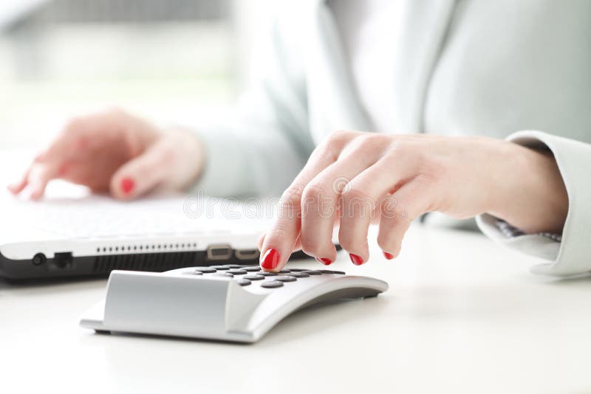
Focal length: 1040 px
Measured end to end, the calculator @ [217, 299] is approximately 6 inches.
